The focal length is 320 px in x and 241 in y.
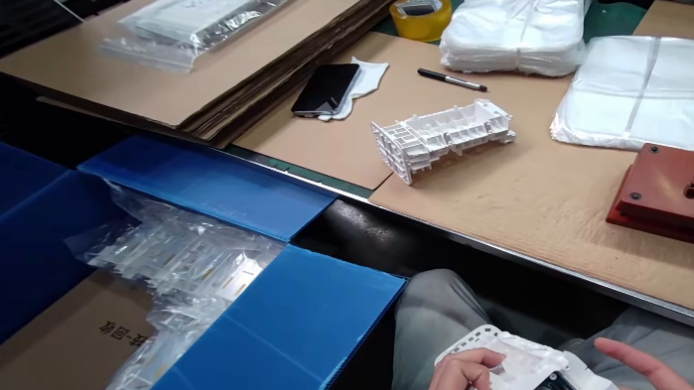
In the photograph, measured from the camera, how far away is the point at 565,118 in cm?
40.1

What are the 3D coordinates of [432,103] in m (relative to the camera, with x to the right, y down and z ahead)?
(0.130, -0.192, 0.536)

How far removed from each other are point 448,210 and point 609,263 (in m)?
0.212

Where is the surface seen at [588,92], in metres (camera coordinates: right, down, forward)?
(0.336, -0.213, 0.418)

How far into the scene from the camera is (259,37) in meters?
0.687

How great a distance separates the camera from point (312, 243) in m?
1.301

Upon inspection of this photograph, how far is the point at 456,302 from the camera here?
0.477m

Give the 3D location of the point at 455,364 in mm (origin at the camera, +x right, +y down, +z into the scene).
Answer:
(66, 160, 201)

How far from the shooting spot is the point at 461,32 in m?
0.530

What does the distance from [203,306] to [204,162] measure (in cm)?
31.5

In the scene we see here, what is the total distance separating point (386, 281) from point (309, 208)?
0.822ft

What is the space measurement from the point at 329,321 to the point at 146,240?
1.813 feet

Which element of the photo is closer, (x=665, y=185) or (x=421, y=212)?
(x=665, y=185)

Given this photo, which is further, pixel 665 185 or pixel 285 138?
pixel 285 138

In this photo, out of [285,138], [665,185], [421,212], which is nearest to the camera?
[665,185]

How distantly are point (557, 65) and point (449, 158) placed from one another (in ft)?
0.904

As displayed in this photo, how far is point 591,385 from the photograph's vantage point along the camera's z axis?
0.137m

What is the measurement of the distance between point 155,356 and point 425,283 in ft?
1.364

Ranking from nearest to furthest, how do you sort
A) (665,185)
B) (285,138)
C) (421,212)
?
(665,185) < (421,212) < (285,138)

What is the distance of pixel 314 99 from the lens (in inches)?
24.10

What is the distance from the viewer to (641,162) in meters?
0.275

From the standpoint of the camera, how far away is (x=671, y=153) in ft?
0.857
